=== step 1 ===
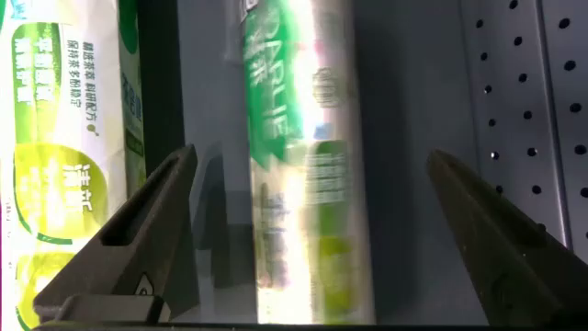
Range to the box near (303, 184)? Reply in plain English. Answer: 12 cm from the camera.
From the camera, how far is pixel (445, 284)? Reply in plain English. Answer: Depth: 22 cm.
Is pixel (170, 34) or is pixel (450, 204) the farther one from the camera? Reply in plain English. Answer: Pixel (170, 34) sits farther back.
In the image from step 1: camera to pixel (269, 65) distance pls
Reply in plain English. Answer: Close to 13 cm.
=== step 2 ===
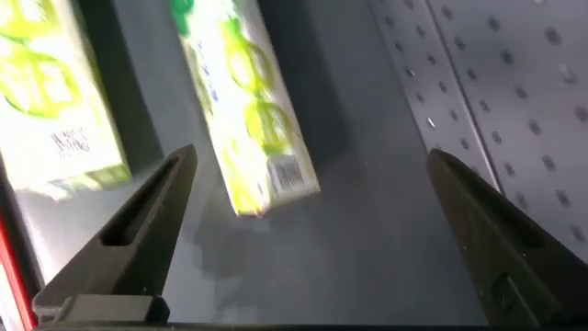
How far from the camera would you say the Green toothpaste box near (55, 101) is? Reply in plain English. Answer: Its depth is about 14 cm.
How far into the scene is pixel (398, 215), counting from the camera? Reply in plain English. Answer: Roughly 28 cm.
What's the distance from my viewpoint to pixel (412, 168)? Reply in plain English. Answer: About 29 cm.
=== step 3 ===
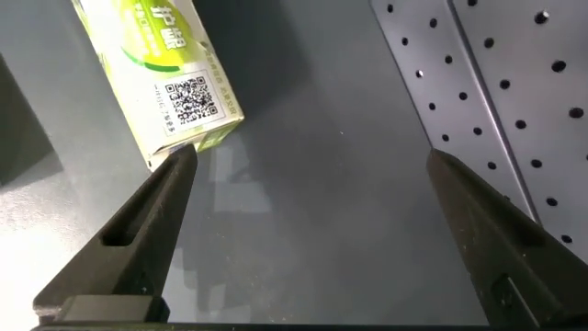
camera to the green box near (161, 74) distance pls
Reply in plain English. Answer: It's roughly 10 cm from the lens.
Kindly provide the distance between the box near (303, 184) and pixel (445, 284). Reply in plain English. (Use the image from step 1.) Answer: Roughly 17 cm.
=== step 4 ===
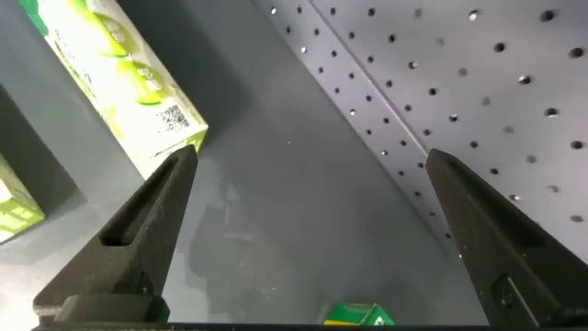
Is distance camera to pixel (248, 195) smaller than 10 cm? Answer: no
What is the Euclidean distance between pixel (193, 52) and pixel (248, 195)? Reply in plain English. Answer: They're about 14 cm apart.
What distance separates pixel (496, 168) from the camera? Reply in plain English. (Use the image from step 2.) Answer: 23 cm or so.
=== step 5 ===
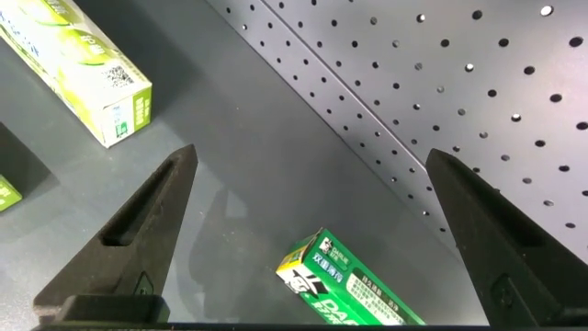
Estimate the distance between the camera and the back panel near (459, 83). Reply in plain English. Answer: I'd estimate 23 cm.
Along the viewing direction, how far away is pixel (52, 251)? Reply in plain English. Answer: I'd estimate 19 cm.
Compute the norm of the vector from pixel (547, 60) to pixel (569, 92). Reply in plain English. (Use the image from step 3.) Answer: 2 cm
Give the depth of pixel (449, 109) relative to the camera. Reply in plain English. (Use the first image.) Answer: The depth is 25 cm.
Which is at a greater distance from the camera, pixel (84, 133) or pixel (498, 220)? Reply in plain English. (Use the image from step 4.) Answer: Pixel (84, 133), I'd say.
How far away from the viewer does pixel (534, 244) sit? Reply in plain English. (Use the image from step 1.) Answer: Maybe 8 cm.
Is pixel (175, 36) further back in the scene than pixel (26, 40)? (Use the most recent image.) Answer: yes
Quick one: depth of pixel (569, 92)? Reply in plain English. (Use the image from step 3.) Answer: 15 cm from the camera.
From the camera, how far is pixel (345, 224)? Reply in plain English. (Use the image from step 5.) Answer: Maybe 30 cm.
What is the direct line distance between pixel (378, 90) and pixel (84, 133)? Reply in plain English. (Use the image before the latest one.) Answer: 23 cm or so.
